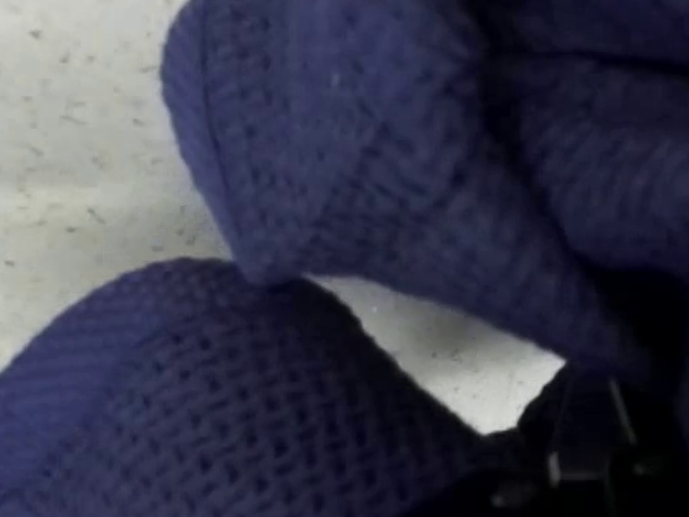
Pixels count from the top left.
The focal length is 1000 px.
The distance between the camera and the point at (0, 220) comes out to 27 centimeters.
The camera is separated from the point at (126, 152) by 27 centimeters.
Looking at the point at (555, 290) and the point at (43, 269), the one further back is the point at (43, 269).
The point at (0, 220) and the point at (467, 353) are 16 centimeters apart.
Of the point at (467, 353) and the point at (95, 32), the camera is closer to the point at (95, 32).
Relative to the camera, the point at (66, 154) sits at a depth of 26 centimeters.
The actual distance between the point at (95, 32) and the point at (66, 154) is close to 3 centimeters.
